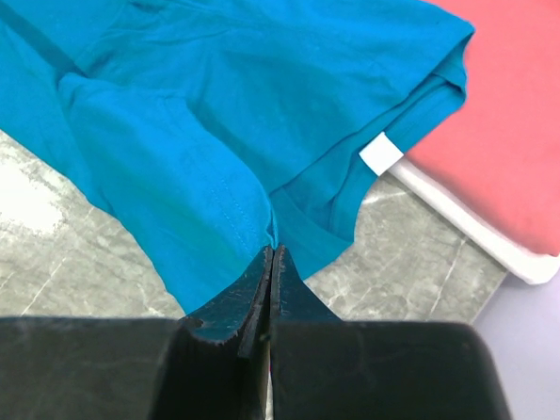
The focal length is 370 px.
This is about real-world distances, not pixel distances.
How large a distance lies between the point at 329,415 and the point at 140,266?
11.14 inches

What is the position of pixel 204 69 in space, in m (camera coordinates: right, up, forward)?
(-0.058, 0.109, 0.287)

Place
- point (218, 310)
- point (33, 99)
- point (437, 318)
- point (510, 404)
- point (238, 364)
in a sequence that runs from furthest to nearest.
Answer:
1. point (437, 318)
2. point (510, 404)
3. point (33, 99)
4. point (218, 310)
5. point (238, 364)

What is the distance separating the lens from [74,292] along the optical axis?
0.28 m

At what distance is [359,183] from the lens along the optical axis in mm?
301

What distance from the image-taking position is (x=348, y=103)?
26.3cm

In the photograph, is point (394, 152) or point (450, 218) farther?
point (450, 218)

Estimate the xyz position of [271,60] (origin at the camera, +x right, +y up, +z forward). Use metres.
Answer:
(-0.006, 0.110, 0.274)

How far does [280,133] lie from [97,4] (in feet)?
0.54

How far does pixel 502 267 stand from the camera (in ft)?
1.16

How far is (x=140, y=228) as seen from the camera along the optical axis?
0.27 m

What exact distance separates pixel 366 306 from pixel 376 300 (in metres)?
0.01

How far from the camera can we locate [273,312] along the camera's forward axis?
84 mm

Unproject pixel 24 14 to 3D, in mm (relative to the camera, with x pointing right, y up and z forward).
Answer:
(-181, 138, 263)

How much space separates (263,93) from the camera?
0.940 ft

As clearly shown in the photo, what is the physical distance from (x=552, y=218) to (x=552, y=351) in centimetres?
11.1

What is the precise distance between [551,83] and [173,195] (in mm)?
314

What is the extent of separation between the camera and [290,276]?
110 mm

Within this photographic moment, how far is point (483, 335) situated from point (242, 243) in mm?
283

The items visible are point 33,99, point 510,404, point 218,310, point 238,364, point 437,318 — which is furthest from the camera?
point 437,318

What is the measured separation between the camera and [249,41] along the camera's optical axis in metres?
0.28

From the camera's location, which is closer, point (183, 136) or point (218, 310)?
point (218, 310)
